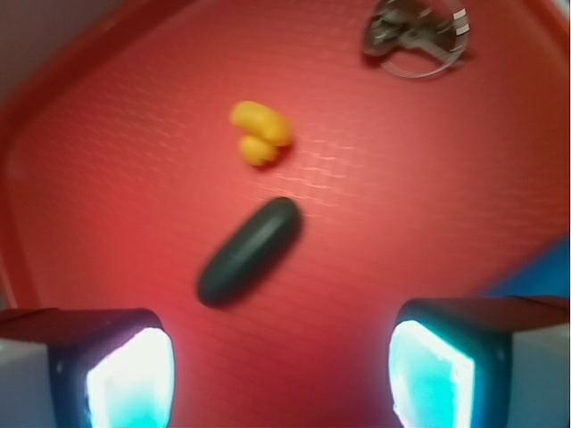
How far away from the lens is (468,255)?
16.4 centimetres

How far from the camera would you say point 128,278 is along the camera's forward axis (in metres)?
0.199

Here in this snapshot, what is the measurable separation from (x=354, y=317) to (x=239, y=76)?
6.85 inches

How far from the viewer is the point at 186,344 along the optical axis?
18.7 centimetres

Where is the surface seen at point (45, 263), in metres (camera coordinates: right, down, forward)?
(-0.170, 0.034, 0.211)

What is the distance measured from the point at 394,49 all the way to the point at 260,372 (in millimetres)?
222

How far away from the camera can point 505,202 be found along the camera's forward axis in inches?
6.45

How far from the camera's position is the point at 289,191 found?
0.610ft

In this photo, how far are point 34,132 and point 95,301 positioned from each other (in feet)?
0.487

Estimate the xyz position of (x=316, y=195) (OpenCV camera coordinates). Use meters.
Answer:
(0.028, -0.014, 0.183)

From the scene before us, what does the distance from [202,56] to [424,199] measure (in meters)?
0.177

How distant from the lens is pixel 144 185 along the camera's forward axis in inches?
8.01

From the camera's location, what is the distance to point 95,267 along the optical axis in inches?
8.03

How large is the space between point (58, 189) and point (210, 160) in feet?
0.406

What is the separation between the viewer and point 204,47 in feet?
0.675

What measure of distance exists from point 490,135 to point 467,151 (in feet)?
0.058

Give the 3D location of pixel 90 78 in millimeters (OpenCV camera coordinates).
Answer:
(-141, -109, 219)

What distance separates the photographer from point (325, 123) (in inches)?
7.35
